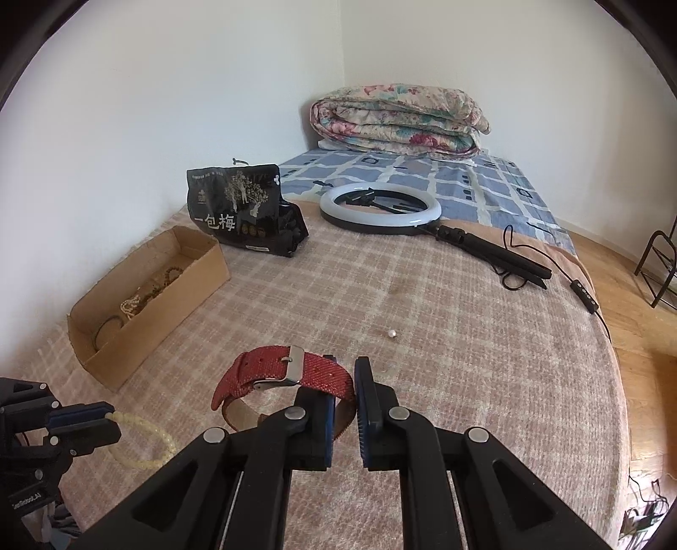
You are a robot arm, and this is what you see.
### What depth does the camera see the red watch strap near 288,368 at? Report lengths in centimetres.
9.0 centimetres or so.

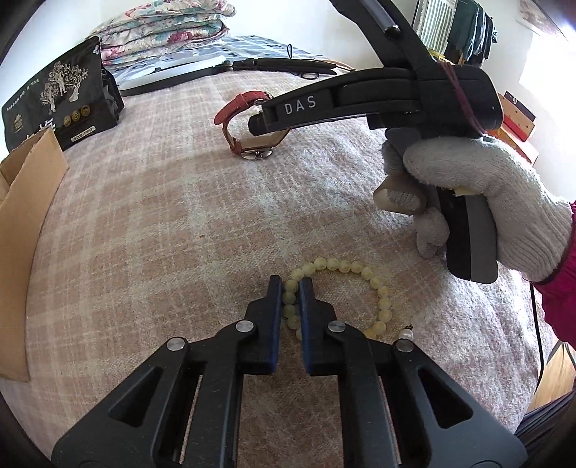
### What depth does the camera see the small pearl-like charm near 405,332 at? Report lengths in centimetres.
10.5 centimetres or so.

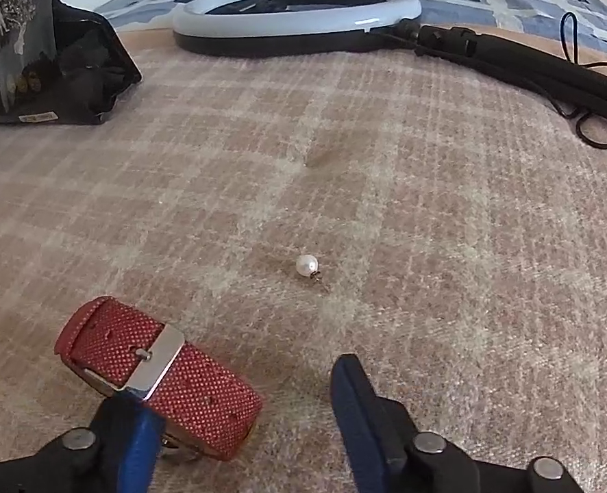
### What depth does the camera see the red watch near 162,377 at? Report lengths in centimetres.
8.6 centimetres or so.

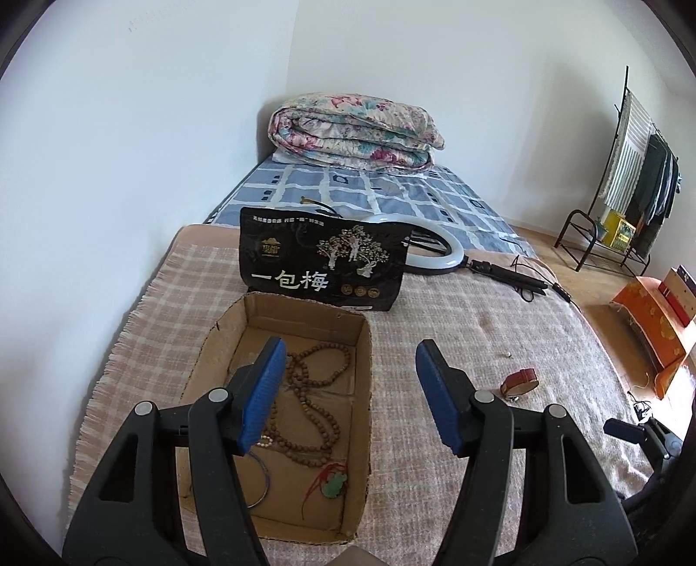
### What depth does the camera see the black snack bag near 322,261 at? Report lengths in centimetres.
37.6 centimetres or so.

